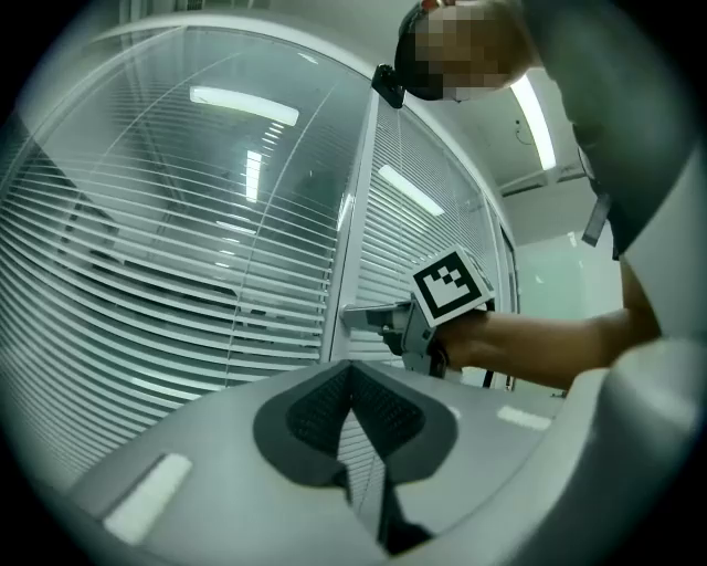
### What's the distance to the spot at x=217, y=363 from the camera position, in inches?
7.6 inches or so.

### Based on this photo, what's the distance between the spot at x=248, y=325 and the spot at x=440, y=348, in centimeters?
Straight line: 26.9 centimeters.

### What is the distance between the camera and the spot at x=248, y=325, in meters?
I'd say 0.231 meters.

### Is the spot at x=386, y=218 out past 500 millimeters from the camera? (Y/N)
N.

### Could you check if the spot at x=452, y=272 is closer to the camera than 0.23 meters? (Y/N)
Y.

